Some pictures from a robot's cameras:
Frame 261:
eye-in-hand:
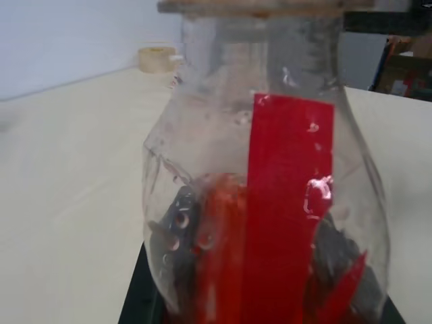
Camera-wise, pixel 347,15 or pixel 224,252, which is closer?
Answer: Pixel 224,252 is closer.
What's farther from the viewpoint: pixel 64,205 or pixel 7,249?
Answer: Pixel 64,205.
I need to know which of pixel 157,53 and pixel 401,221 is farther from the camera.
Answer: The more distant is pixel 157,53.
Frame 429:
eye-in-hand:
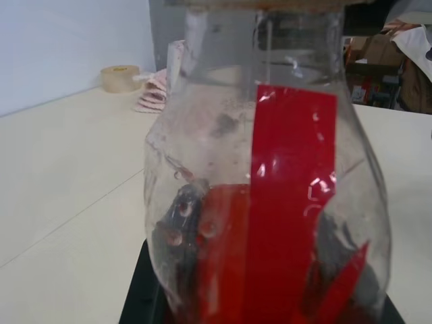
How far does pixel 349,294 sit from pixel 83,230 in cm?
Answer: Roughly 29.5 cm.
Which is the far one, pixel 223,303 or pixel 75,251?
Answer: The more distant is pixel 75,251.
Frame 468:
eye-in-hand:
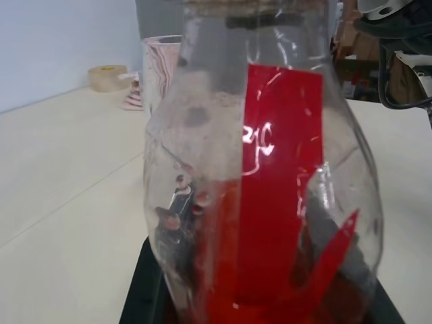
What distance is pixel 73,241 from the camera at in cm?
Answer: It's 27.9 cm away.
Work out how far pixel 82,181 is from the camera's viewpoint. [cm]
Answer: 37.4 cm.
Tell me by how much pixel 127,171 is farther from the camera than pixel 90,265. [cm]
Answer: Approximately 13.6 cm.
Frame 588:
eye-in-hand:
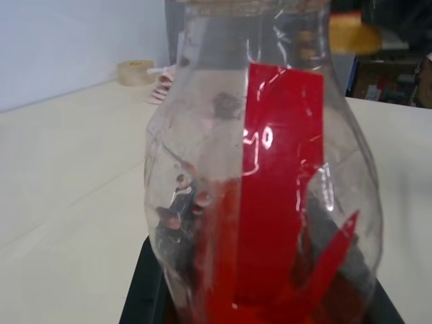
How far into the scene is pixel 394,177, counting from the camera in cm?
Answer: It's roughly 34.6 cm from the lens.
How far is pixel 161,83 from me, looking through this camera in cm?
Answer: It's about 65.8 cm away.
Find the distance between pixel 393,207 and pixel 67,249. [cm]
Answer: approx 35.7 cm
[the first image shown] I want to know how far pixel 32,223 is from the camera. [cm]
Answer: 27.7 cm, roughly.
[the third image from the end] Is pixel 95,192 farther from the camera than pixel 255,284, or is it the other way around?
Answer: Pixel 95,192, it's more distant.
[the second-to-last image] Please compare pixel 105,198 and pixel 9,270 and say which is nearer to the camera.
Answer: pixel 9,270
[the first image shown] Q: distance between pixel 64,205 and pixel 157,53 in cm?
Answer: Estimated: 56.7 cm.
